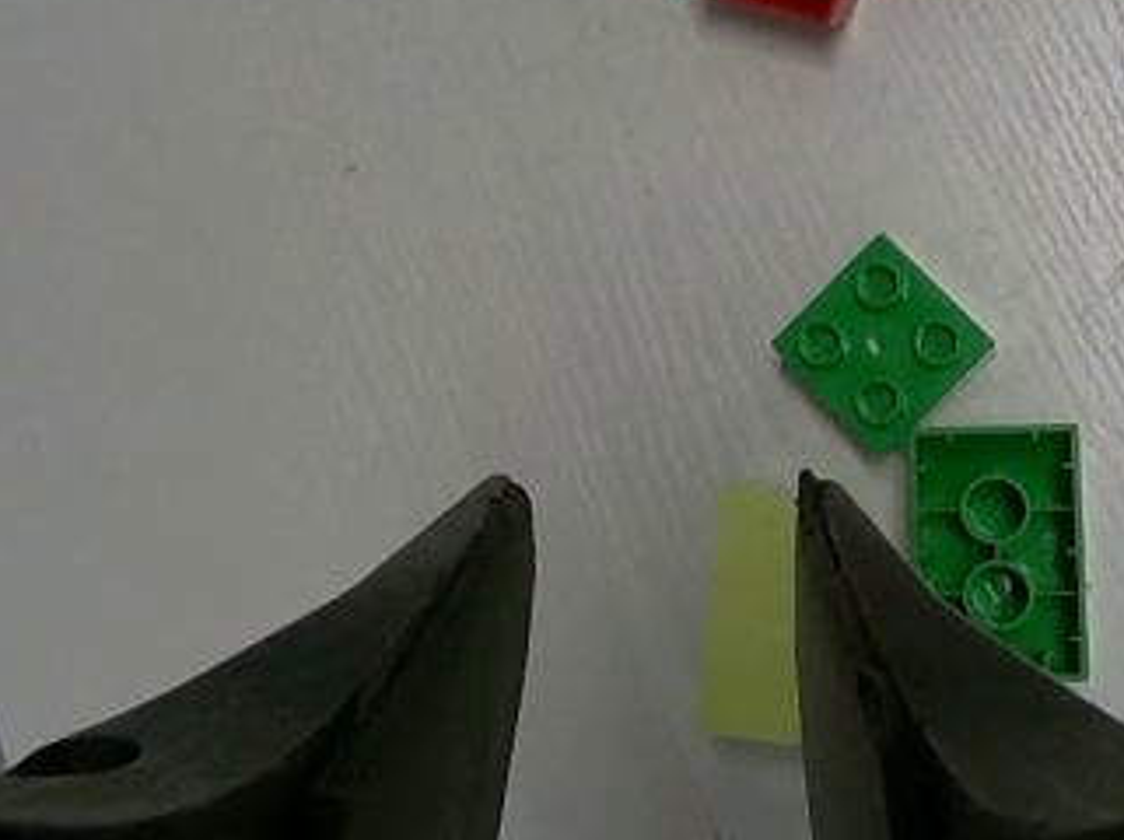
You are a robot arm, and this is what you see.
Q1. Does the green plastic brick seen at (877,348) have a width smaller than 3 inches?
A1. yes

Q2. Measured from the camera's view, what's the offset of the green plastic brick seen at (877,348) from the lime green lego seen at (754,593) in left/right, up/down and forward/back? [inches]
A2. right: 0.9 inches / up: 1.8 inches / forward: 0.3 inches

